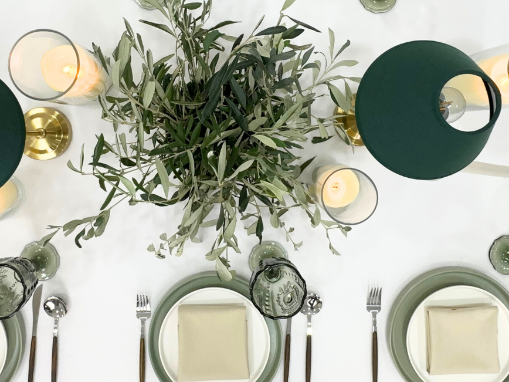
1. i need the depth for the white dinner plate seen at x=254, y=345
1159 millimeters
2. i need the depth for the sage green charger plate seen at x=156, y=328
1161 millimeters
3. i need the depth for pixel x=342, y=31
1164 millimeters
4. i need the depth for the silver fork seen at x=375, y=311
1163 millimeters
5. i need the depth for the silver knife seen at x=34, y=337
1155 millimeters
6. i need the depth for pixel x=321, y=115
1159 millimeters
